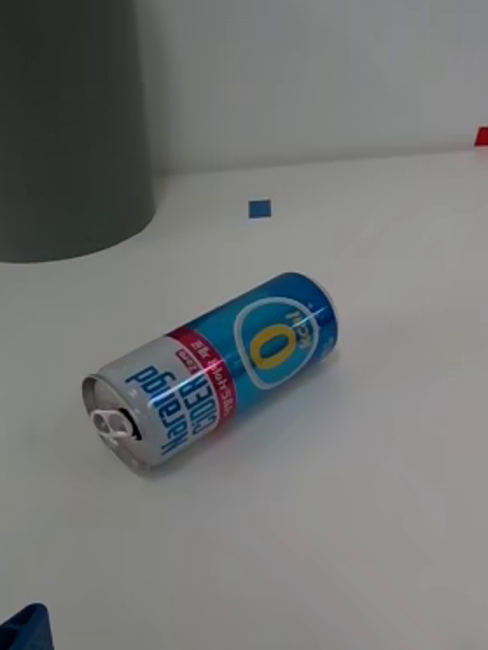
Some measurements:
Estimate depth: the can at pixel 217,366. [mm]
The depth is 329 mm.
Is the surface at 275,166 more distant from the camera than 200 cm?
No
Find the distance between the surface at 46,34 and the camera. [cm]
The depth is 46.9 cm.
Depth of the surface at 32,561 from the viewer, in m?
Close to 0.289 m.
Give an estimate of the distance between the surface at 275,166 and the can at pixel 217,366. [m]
Approximately 0.404 m.
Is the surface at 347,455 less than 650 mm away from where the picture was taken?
Yes
